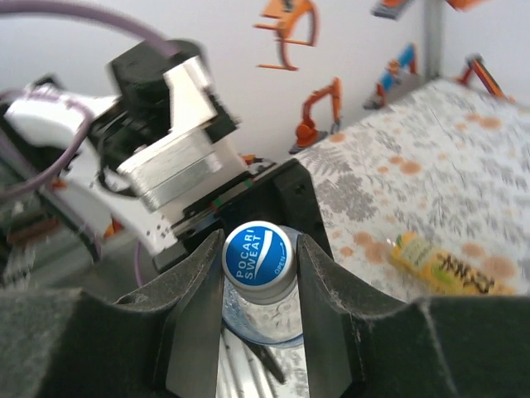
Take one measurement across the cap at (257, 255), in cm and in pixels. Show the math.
Actual span ≈ 3.3 cm
Endpoints: (253, 221), (263, 304)
Apparent span = sqrt((263 - 253)^2 + (304 - 221)^2) = 84 px
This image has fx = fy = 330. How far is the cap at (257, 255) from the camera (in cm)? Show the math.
Distance from the camera = focal length * actual span / apparent span = 330 * 3.3 / 84 = 13.0 cm
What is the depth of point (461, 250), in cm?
52.1
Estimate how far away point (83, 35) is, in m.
0.602
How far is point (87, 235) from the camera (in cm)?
79.6
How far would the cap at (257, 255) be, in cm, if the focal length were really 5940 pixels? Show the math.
Distance from the camera = focal length * actual span / apparent span = 5940 * 3.3 / 84 = 233.4 cm
